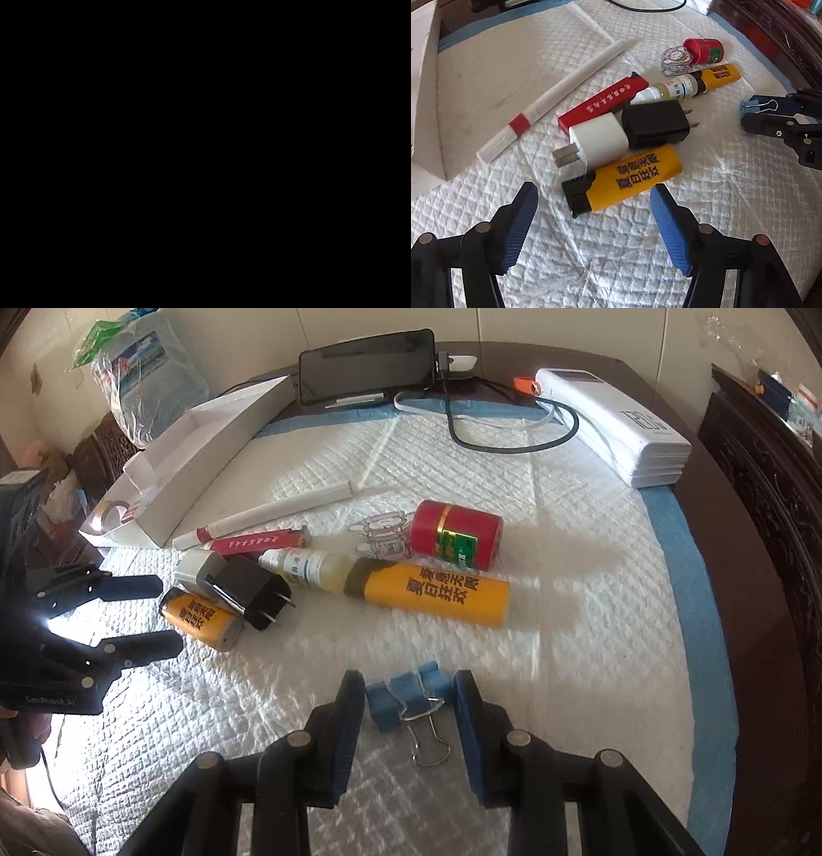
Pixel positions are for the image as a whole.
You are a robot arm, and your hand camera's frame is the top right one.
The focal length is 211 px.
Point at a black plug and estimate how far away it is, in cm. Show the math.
Position in the image: (655, 124)
Opposite edges: (652, 102), (659, 146)
Size in pixels = √((659 - 652)² + (146 - 102)²) = 45 px
True size ≈ 3.0 cm
Depth = focal length · true size / size in pixels = 211 · 3.0 / 45 = 14.1 cm
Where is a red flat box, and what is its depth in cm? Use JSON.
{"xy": [604, 103], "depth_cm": 14.9}
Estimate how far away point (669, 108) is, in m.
0.140
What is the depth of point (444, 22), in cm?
23.0
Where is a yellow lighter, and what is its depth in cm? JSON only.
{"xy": [623, 177], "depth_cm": 12.3}
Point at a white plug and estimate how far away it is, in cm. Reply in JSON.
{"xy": [596, 145], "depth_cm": 11.7}
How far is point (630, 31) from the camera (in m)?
0.215
